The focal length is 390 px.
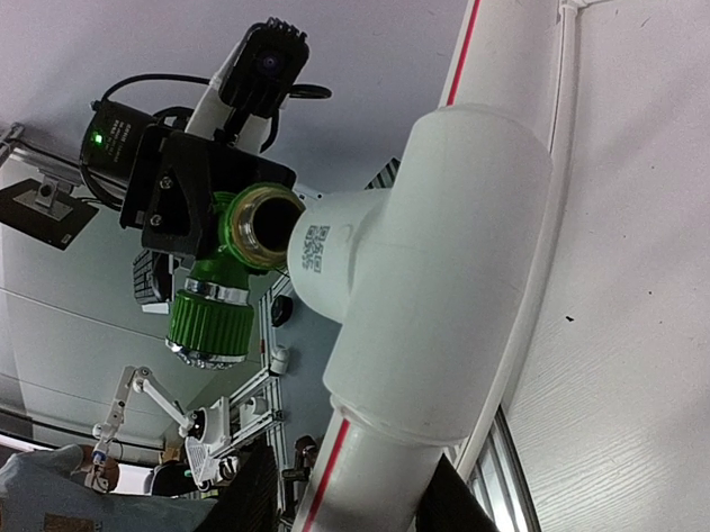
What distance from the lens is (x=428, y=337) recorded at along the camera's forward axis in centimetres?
6.5

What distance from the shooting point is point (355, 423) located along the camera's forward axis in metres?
0.068

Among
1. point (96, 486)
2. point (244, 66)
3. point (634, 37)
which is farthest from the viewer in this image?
point (96, 486)

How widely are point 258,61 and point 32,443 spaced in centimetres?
442.0

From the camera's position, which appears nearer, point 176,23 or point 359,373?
point 359,373

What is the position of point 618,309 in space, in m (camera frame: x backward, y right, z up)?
(-0.366, 0.296, -0.049)

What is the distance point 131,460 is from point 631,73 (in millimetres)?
4245

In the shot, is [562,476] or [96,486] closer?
[562,476]

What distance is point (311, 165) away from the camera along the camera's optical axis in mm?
736

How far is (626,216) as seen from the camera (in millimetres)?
386

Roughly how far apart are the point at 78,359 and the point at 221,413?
4.608 feet

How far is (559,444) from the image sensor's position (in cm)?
37.0

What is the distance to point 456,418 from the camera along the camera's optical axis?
6.6 centimetres

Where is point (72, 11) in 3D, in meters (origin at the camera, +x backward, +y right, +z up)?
(-0.400, -0.439, 0.398)

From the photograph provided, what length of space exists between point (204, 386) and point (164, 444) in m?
1.593

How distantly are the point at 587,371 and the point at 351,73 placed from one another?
568 mm

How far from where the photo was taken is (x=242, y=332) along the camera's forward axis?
0.159 m

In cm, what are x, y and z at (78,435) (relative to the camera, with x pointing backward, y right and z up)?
(-256.0, -240.7, -148.9)

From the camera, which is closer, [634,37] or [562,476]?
[562,476]

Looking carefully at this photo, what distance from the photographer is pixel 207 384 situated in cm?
212.2

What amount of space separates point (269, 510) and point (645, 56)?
642 mm

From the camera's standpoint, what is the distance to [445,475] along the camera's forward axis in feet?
0.253

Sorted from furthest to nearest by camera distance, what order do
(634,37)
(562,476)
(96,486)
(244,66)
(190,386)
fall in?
1. (190,386)
2. (96,486)
3. (634,37)
4. (562,476)
5. (244,66)
